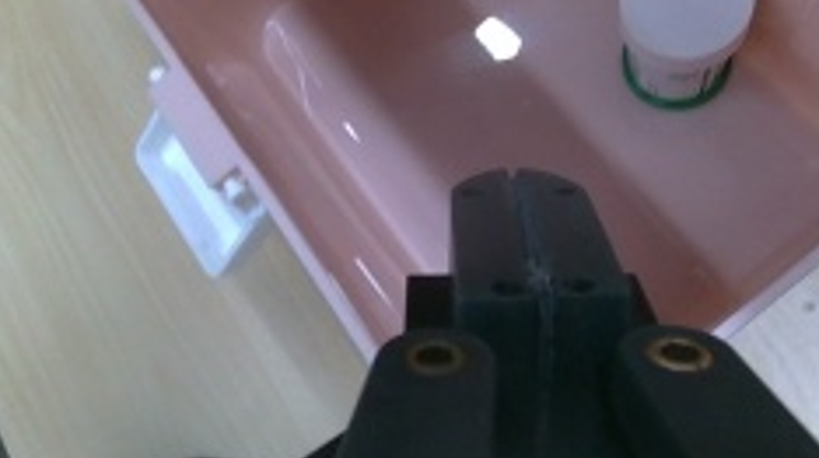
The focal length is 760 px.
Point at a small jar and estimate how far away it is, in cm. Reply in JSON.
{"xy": [684, 19], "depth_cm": 23.1}
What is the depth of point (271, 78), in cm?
31.7
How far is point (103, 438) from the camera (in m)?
0.297
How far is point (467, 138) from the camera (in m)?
0.295
